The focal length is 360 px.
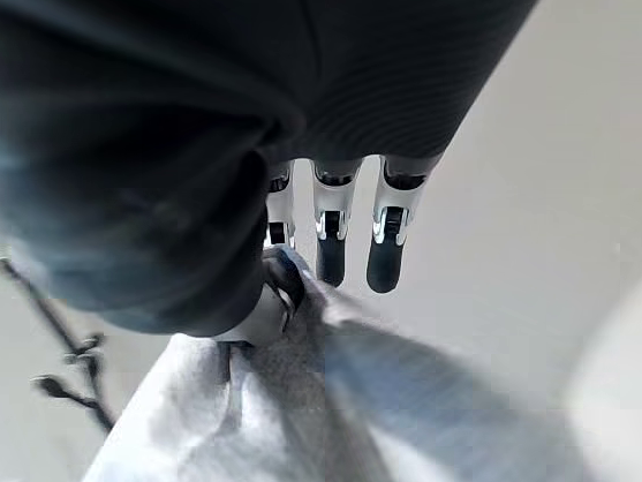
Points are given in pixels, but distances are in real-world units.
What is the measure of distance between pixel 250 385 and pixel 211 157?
0.208 feet

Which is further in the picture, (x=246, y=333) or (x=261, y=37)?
(x=246, y=333)

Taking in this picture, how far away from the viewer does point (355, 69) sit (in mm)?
67

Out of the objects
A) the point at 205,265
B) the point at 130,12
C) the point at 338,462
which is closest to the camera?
the point at 130,12

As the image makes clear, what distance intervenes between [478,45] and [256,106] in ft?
0.13

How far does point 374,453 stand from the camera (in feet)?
0.34

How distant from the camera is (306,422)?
96mm

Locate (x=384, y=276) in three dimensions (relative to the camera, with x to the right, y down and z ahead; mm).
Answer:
(28, 16, 163)

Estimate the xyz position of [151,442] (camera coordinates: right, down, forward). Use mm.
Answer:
(-41, 48, 84)

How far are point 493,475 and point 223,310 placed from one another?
0.358 feet

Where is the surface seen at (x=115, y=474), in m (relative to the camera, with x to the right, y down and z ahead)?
(-0.048, 0.054, 0.080)

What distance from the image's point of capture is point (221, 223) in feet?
0.22

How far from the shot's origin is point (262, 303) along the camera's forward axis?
0.10m

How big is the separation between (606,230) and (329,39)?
2.150 feet

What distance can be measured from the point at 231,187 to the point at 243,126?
0.01 metres

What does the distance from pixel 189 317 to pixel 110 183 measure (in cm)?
3.4

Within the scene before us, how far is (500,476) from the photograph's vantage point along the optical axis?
0.12 meters

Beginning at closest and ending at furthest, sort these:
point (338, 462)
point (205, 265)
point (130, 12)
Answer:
1. point (130, 12)
2. point (205, 265)
3. point (338, 462)

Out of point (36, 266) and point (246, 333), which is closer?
point (36, 266)

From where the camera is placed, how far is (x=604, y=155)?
57.1 cm

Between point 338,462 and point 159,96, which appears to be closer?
point 159,96

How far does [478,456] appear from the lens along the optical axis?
0.395 feet

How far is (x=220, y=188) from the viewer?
0.07 m
